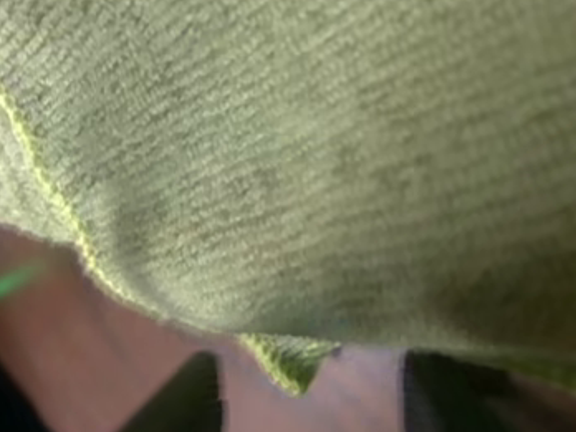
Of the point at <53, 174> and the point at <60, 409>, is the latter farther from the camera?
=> Yes.
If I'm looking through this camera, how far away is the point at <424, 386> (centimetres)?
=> 7.8 centimeters.
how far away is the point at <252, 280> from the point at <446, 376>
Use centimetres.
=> 3.2 centimeters.
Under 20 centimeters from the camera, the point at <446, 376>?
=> Yes.
